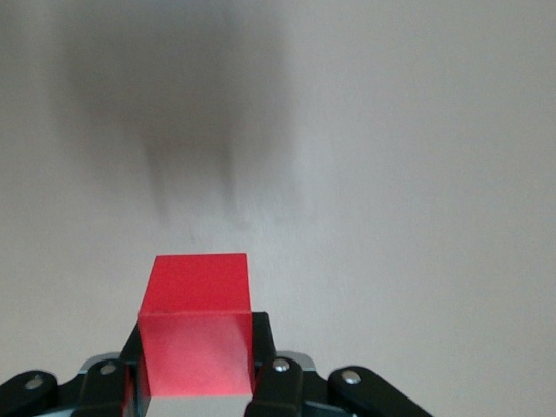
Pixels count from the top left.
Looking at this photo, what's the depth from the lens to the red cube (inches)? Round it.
5
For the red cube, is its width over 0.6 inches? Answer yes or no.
Yes
